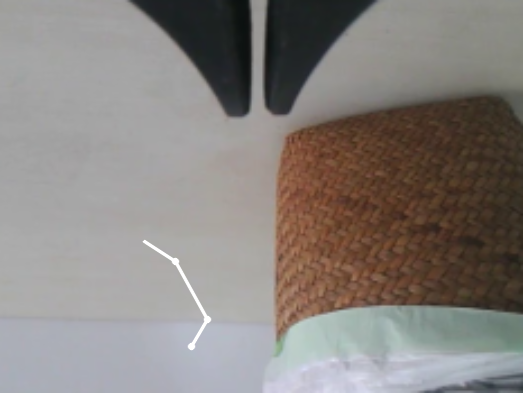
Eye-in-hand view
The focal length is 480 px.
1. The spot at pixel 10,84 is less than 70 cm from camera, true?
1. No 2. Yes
2.
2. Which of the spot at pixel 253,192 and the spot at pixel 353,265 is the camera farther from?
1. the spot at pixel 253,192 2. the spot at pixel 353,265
1.
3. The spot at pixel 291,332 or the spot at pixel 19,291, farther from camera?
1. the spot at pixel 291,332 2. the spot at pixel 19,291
2.
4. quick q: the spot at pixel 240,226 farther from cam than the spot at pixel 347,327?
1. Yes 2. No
1.
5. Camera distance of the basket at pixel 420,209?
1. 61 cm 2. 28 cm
2.
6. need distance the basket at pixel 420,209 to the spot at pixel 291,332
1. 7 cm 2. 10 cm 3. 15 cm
2.
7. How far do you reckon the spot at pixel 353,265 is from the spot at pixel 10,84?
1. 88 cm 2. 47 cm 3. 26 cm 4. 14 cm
3.
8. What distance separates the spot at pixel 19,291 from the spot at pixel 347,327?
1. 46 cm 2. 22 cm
1.
